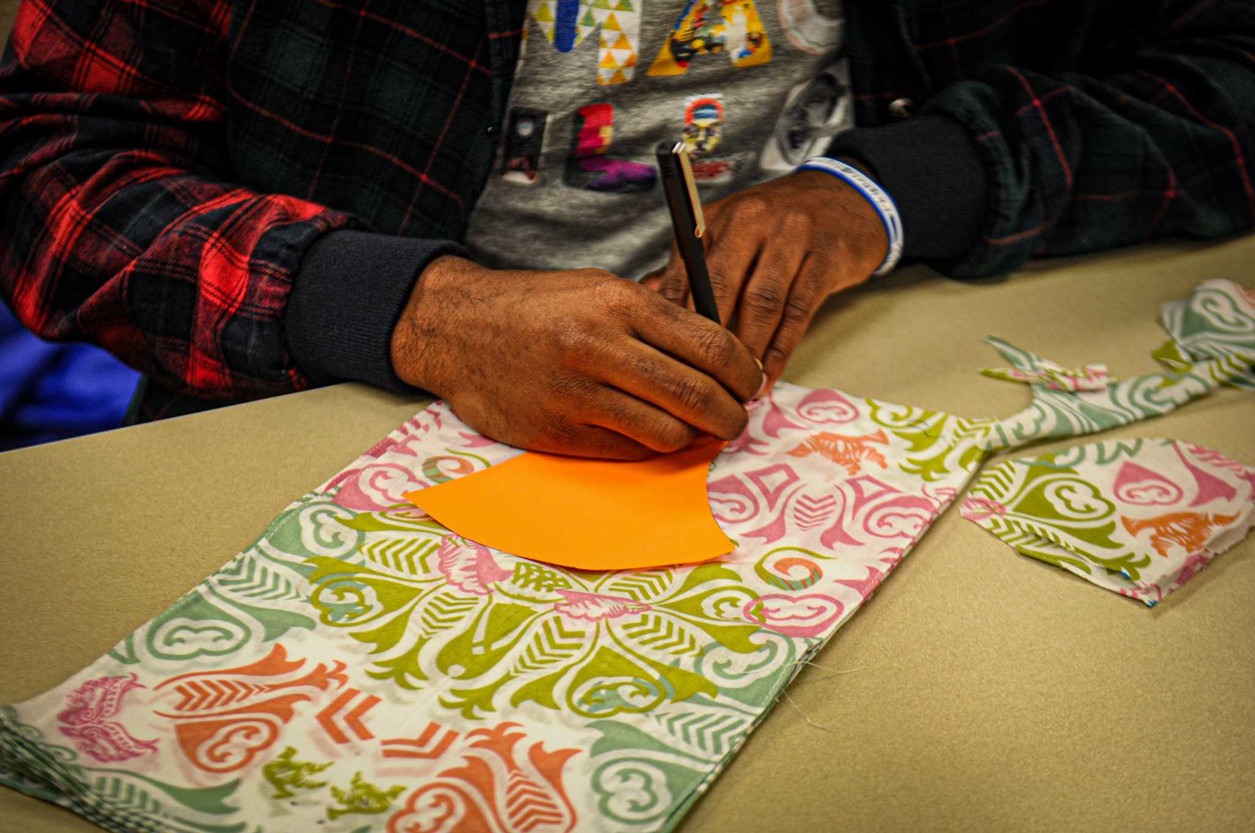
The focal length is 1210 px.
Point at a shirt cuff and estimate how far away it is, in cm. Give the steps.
Pixel: (354, 304)
Endpoints: (310, 380), (394, 236)
Size in the image = √((394 - 310)² + (380 - 236)²) = 167 px
Real size ≈ 7.0 cm
Depth = focal length · real size / size in the image = 1210 · 7.0 / 167 = 50.7 cm
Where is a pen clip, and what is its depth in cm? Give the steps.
Pixel: (690, 188)
Endpoints: (679, 142), (700, 236)
Size in the image = √((700 - 679)² + (236 - 142)²) = 96 px
Real size ≈ 3.6 cm
Depth = focal length · real size / size in the image = 1210 · 3.6 / 96 = 45.4 cm
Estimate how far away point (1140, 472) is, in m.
0.46
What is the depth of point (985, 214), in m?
0.58
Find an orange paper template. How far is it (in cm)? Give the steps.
Pixel: (586, 508)
Endpoints: (405, 496), (709, 511)
Size in the image = √((709 - 405)² + (511 - 496)²) = 304 px
Real size ≈ 11.0 cm
Depth = focal length · real size / size in the image = 1210 · 11.0 / 304 = 43.8 cm
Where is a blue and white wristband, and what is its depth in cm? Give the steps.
Pixel: (871, 197)
Endpoints: (827, 157), (901, 256)
Size in the image = √((901 - 827)² + (256 - 157)²) = 124 px
Real size ≈ 5.8 cm
Depth = focal length · real size / size in the image = 1210 · 5.8 / 124 = 56.6 cm
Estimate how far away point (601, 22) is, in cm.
55.7
